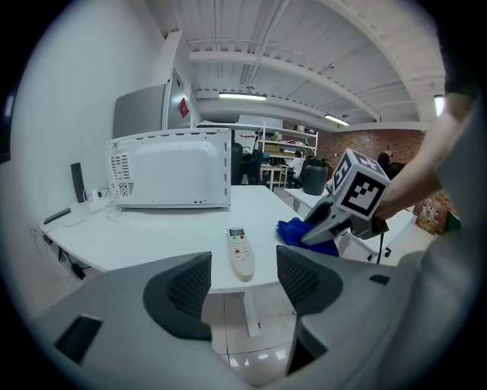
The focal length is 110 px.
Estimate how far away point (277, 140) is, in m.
3.355
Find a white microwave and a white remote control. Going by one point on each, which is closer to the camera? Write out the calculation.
White microwave: at (171, 168), depth ≈ 28.7 cm
White remote control: at (241, 253), depth ≈ 20.2 cm
Compare the depths: 20.2 < 28.7
Closer: white remote control
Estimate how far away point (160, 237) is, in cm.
23.5
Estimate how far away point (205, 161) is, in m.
0.296
